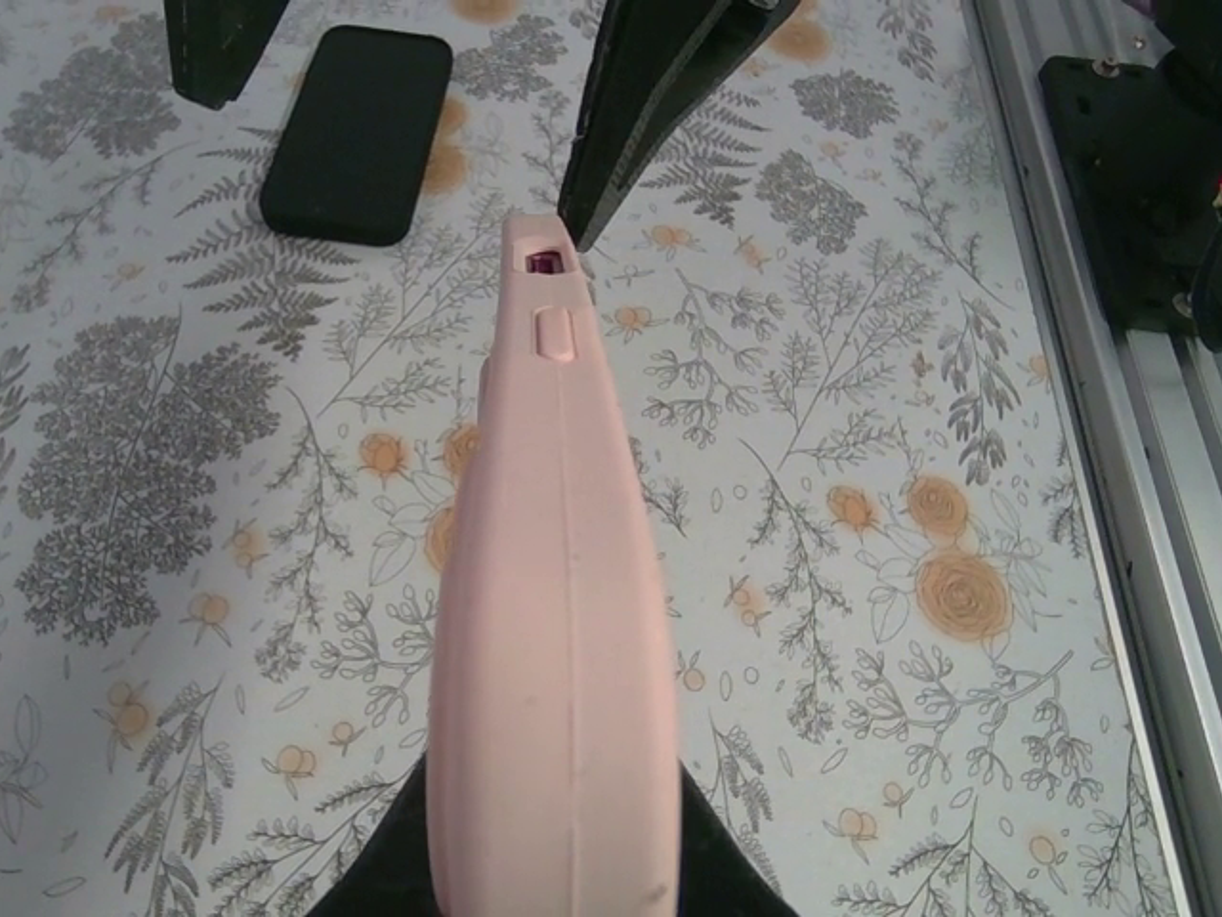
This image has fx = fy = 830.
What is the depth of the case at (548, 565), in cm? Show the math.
True size ≈ 1.6 cm
Edge pixels: (445, 565), (659, 565)
Apparent size = 659 - 445 = 214 px
Distance = focal length * true size / apparent size = 830 * 1.6 / 214 = 6.2 cm
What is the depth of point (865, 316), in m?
0.408
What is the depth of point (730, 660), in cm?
32.3
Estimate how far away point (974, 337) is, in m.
0.406
